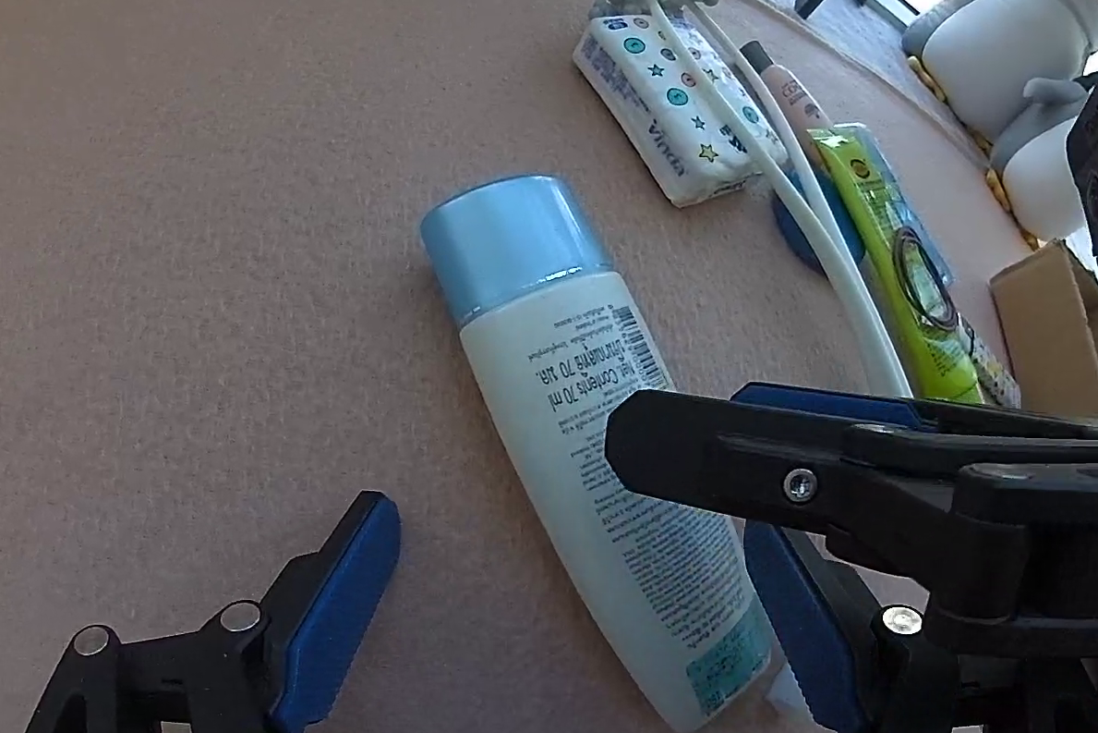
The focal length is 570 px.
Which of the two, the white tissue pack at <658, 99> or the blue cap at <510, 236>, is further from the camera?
the white tissue pack
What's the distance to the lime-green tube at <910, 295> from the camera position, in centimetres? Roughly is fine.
21 centimetres
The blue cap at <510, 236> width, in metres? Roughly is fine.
0.04 metres
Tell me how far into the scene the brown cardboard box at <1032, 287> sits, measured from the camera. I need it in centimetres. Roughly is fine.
28 centimetres
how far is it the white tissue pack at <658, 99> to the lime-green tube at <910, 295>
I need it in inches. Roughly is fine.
5 inches
